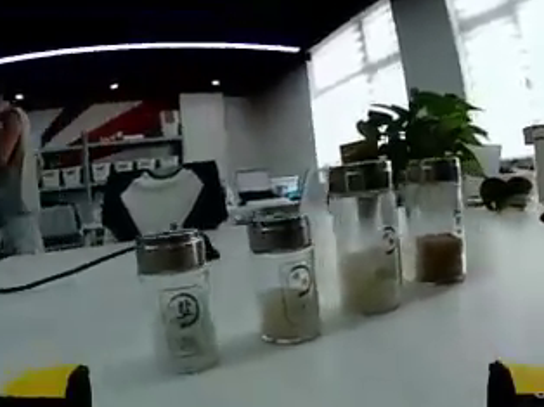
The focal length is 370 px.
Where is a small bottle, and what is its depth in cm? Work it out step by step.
Position in the image: (359, 186)
Endpoints: (337, 242), (397, 234)
Size in the image = √((397 - 337)² + (242 - 234)²) = 61 px
Physical size ≈ 4.9 cm
Depth = focal length · physical size / size in the image = 370 · 4.9 / 61 = 29.7 cm
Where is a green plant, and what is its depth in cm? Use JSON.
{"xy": [437, 125], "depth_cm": 91.1}
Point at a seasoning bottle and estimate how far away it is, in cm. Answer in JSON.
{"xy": [170, 255], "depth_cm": 20.5}
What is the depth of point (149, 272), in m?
0.20
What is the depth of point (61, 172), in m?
4.28
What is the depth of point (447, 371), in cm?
17.5
